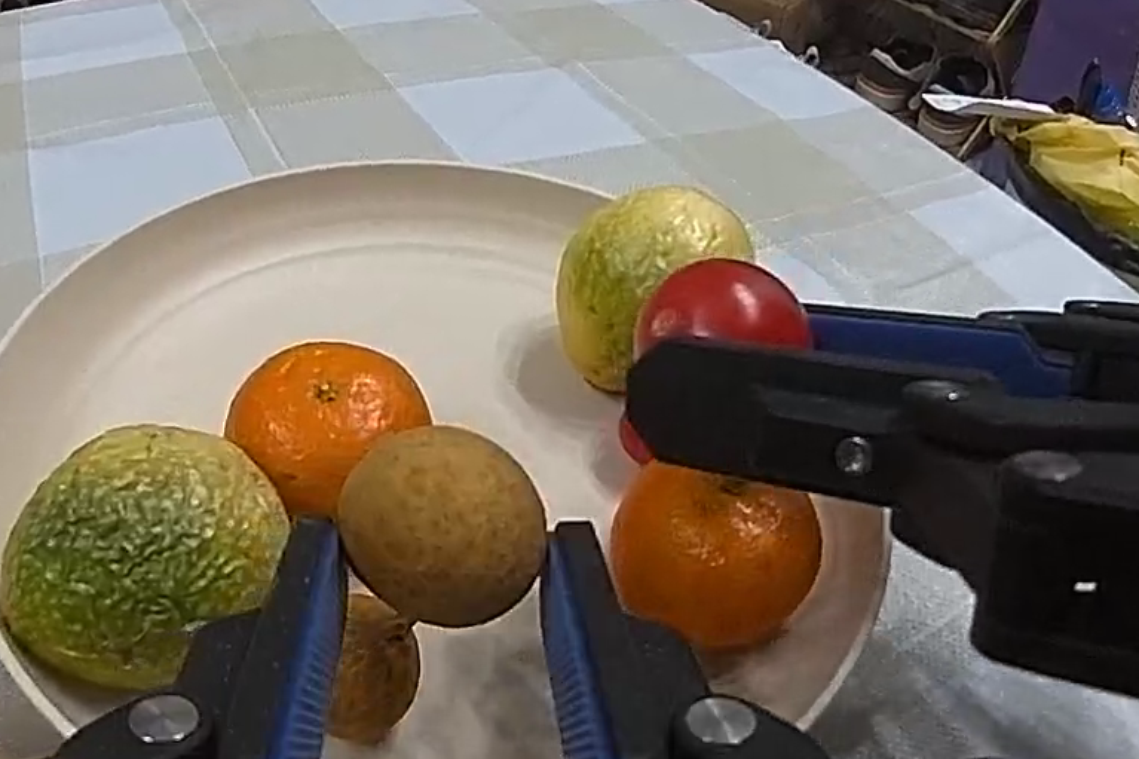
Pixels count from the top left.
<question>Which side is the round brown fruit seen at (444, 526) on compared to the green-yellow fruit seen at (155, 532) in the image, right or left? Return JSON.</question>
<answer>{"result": "right"}</answer>
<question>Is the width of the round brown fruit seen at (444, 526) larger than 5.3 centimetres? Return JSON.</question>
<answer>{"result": false}</answer>
